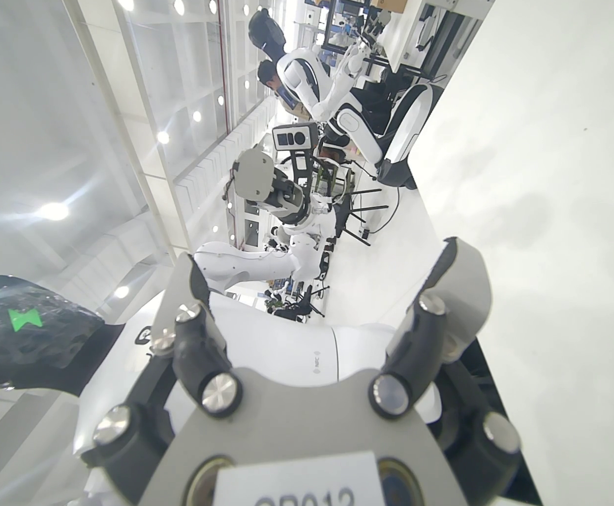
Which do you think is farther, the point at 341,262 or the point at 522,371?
the point at 341,262

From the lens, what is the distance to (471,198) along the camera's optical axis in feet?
1.003

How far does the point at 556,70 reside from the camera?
0.717ft

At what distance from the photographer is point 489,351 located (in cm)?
23.6

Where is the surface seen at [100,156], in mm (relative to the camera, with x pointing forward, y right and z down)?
(3222, -3014, -1429)

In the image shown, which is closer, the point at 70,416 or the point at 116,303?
the point at 70,416

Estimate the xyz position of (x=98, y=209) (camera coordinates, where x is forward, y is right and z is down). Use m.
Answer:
(3.460, -3.237, -0.690)

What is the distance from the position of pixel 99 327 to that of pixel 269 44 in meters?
1.795

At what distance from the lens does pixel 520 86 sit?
25.9cm

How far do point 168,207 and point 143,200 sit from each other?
459mm

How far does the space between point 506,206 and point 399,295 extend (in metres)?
1.797

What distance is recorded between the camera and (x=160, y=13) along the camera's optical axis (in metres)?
3.274

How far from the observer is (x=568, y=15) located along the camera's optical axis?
0.693 feet

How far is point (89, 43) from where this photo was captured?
2.502 m

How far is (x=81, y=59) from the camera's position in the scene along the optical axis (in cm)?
259.0

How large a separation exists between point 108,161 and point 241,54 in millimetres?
3979

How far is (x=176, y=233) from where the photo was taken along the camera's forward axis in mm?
4766

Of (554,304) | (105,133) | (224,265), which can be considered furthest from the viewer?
(105,133)

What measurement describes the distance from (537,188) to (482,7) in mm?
1396

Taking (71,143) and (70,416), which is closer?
(71,143)

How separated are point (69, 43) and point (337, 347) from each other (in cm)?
428.7

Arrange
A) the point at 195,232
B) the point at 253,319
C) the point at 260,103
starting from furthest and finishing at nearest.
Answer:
the point at 260,103 → the point at 195,232 → the point at 253,319

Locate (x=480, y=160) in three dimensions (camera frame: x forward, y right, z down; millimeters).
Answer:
(301, 249, -132)
